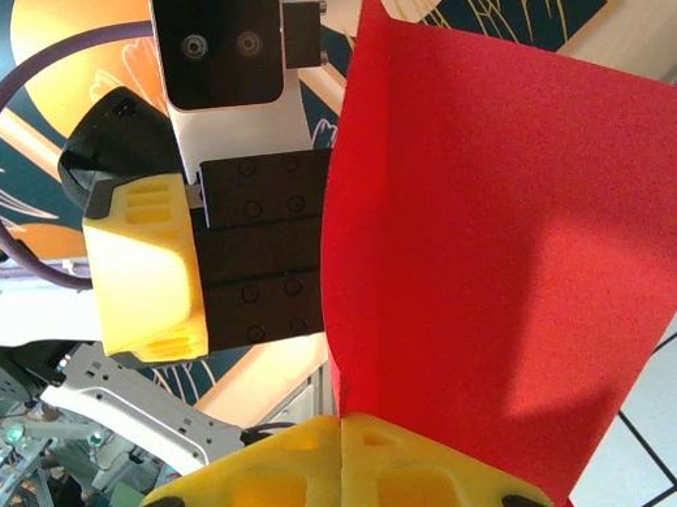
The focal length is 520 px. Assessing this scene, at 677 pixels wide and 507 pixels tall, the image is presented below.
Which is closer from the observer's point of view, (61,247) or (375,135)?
(375,135)

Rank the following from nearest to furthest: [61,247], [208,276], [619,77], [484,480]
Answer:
1. [484,480]
2. [619,77]
3. [208,276]
4. [61,247]

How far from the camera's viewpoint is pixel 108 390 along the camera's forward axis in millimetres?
462

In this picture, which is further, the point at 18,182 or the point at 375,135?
the point at 18,182

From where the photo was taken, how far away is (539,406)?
128 millimetres

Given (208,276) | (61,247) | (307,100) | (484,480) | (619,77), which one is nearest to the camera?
(484,480)

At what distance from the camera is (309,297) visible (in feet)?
0.626

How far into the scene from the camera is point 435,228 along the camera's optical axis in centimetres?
12.0

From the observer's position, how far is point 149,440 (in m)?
0.480

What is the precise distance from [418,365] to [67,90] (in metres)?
0.719

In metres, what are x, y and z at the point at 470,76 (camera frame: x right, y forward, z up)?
(0.029, 0.112, 0.039)

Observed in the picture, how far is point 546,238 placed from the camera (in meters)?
0.118

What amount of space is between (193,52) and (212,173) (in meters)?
0.041

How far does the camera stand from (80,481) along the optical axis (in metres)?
3.357

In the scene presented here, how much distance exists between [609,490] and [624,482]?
12 millimetres

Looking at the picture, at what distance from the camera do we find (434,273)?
0.121 metres

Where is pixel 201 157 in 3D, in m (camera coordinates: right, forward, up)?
(-0.050, 0.186, 0.035)

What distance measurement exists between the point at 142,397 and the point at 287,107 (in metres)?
0.389

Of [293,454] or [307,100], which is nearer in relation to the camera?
[293,454]

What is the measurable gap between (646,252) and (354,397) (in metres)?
0.073

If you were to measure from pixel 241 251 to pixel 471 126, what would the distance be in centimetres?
9.9

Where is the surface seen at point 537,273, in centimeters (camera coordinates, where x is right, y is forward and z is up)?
(4.6, 12.1, -0.5)

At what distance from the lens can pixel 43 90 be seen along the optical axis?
67.8cm
